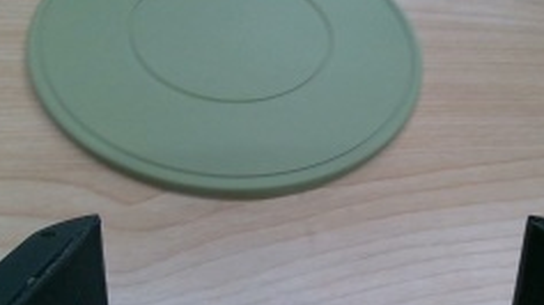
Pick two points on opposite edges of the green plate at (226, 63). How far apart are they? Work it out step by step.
Actual size ≈ 15.2 cm
Edge pixels: (30, 67), (418, 67)
Apparent size = 418 − 30 = 388 px
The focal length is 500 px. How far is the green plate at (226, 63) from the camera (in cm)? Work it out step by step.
Distance from the camera = focal length × actual size ÷ apparent size = 500 × 15.2 ÷ 388 = 19.6 cm
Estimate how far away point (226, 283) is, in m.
0.150
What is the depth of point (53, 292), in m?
0.075
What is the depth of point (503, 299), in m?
0.156
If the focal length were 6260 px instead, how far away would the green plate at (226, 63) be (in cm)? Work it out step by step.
Distance from the camera = focal length × actual size ÷ apparent size = 6260 × 15.2 ÷ 388 = 245.2 cm
